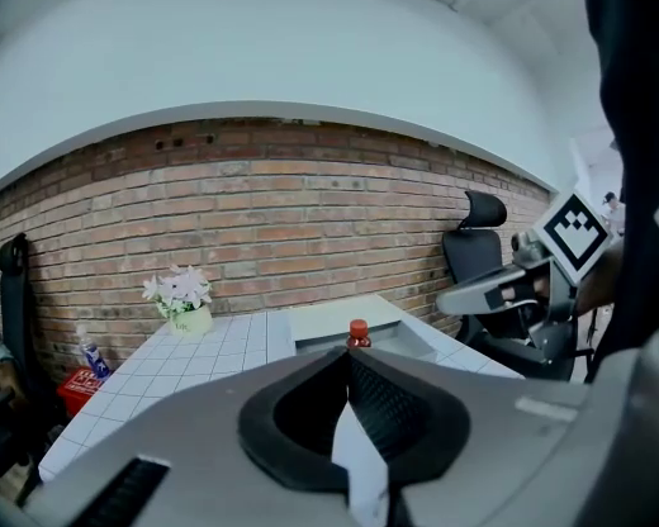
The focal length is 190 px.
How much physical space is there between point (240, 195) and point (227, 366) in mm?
514

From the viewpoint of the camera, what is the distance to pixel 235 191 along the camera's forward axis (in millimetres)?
589

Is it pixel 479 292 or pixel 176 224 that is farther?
pixel 176 224

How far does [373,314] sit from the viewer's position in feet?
1.380

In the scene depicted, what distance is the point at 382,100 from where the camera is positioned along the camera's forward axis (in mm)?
535

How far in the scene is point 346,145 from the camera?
2.189ft

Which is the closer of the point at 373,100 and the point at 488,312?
the point at 488,312

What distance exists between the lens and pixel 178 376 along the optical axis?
30.9 centimetres

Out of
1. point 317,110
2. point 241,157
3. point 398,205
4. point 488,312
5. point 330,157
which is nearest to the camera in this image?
point 488,312

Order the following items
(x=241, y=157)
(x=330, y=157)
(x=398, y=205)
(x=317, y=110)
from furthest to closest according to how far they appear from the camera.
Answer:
(x=398, y=205) > (x=330, y=157) > (x=241, y=157) > (x=317, y=110)

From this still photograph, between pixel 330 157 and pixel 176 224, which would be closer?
pixel 176 224

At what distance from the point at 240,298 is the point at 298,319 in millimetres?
329

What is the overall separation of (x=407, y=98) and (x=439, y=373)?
88.0cm

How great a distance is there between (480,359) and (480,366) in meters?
0.027

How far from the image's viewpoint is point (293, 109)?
0.509 meters

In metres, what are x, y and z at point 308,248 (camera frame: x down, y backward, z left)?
(-0.052, -0.685, 0.076)

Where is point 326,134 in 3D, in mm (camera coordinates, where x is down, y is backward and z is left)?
(-490, -641, 16)

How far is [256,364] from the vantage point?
1.229 ft

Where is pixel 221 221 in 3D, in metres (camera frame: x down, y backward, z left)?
(-0.140, -0.590, 0.365)

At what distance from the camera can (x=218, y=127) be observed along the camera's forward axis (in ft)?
1.754

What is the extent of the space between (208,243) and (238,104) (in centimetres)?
45.6

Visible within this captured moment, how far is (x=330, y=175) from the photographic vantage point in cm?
66.9

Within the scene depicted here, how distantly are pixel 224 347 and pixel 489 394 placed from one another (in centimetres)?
52.6
